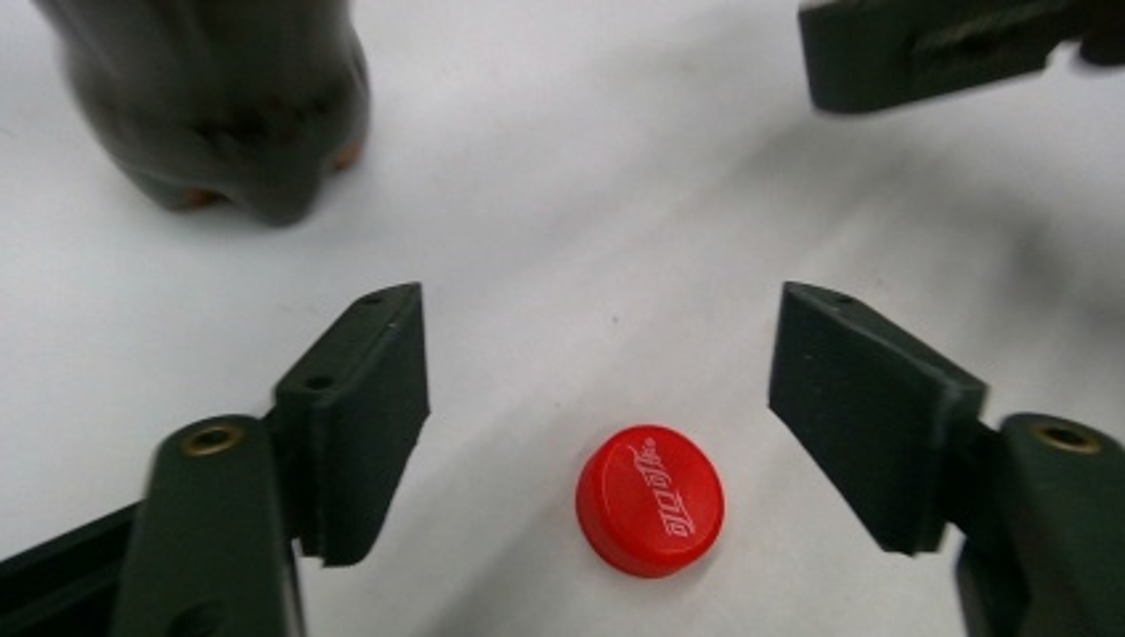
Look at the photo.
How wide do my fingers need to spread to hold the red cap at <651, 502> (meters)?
About 0.030 meters, judging by the image.
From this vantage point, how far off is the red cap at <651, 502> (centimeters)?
The red cap at <651, 502> sits about 11.9 centimeters away.
